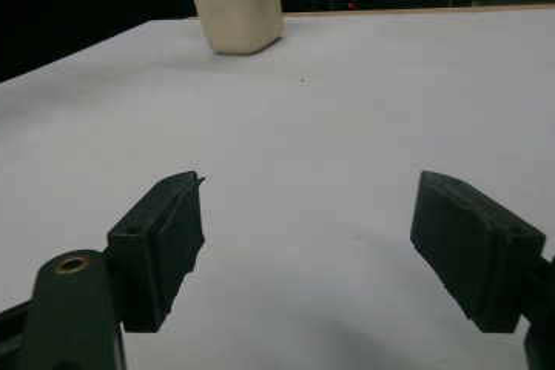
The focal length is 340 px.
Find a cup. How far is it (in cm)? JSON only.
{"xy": [239, 25], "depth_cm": 36.9}
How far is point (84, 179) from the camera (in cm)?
24.4
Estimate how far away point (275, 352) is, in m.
0.125
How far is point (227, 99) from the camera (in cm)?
30.7
